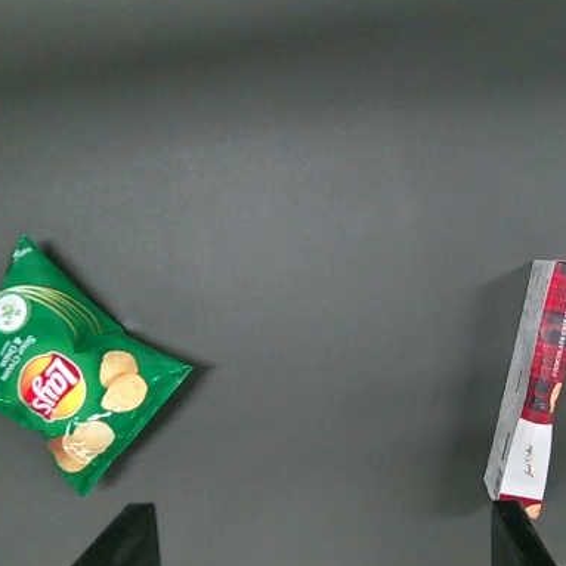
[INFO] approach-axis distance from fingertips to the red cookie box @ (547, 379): 32.8 cm.
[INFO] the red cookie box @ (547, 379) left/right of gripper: Right.
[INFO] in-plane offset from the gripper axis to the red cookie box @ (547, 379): Right: 17.5 cm, down: 5.4 cm.
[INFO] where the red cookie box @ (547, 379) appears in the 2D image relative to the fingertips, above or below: Above.
